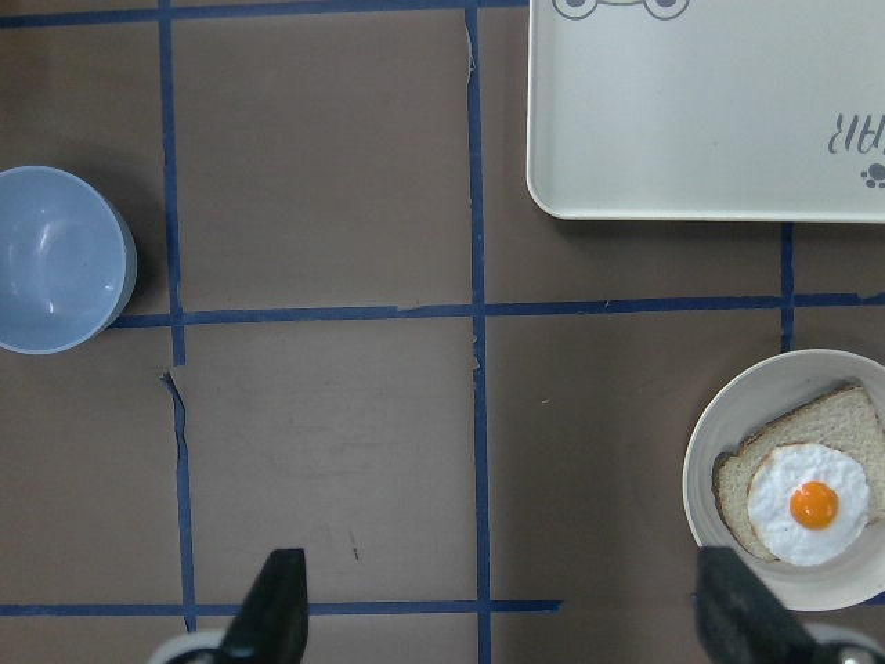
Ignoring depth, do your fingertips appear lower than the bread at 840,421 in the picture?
yes
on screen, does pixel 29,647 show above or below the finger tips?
below
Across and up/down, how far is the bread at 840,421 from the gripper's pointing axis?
285 millimeters right, 42 millimeters down
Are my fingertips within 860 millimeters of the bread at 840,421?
yes
